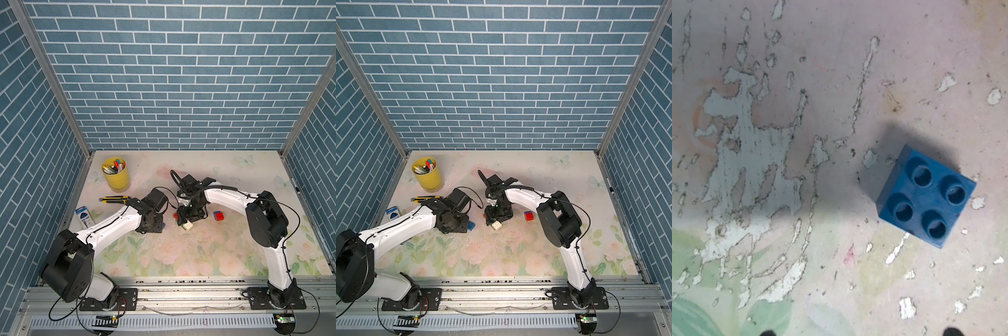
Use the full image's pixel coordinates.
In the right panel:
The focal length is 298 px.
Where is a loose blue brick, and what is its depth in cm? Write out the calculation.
Pixel: (925, 194)
Edge pixels: (905, 231), (941, 164)
Size in pixels = √((941 - 905)² + (231 - 164)²) = 76 px
Actual size ≈ 3.1 cm
Depth = focal length × actual size / size in pixels = 298 × 3.1 / 76 = 12.2 cm
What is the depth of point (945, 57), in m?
0.134
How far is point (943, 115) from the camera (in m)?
0.139
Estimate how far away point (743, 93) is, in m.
0.137
